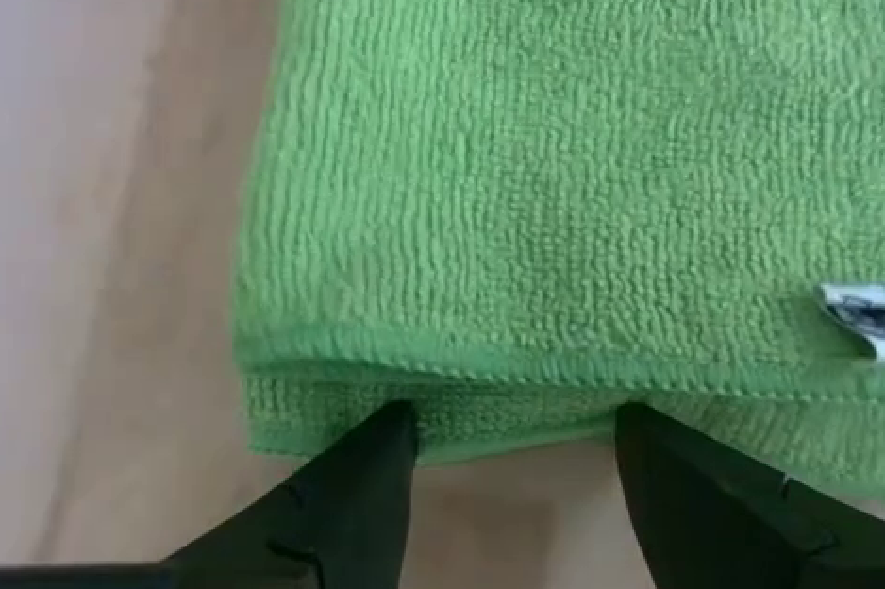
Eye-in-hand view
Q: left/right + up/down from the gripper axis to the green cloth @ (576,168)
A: Right by 7 mm, up by 44 mm.
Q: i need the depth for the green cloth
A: 102 mm.
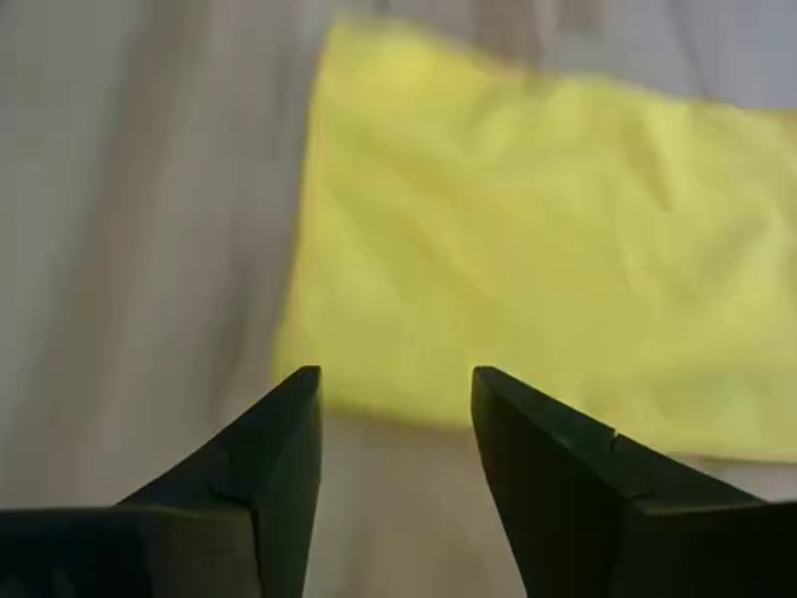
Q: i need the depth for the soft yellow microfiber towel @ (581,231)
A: 246 mm.
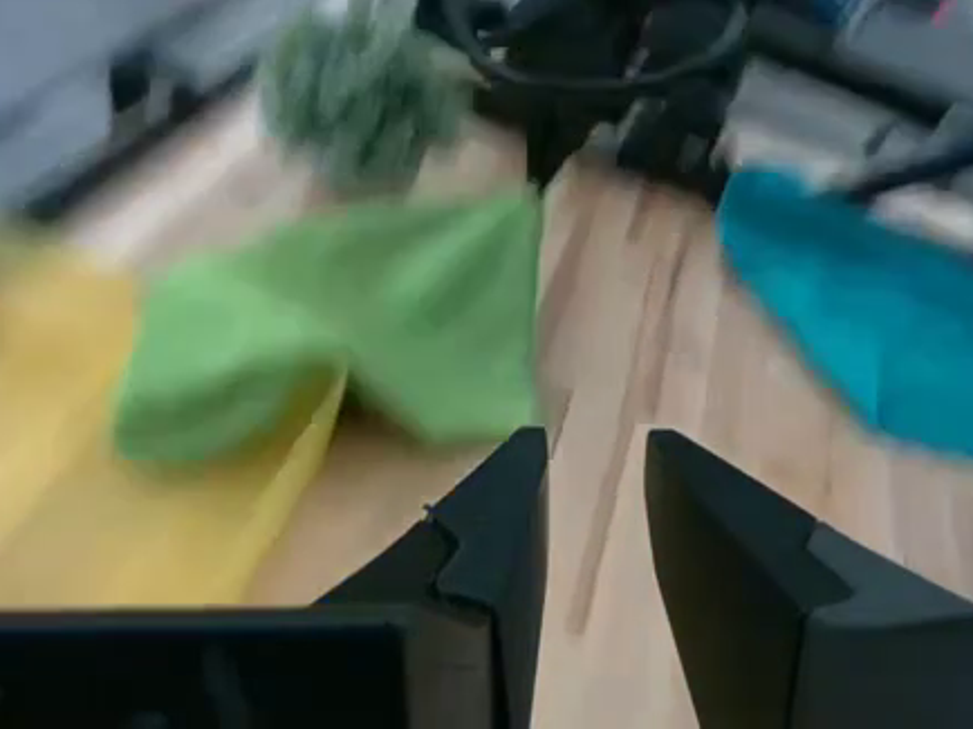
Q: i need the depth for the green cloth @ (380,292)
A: 406 mm.
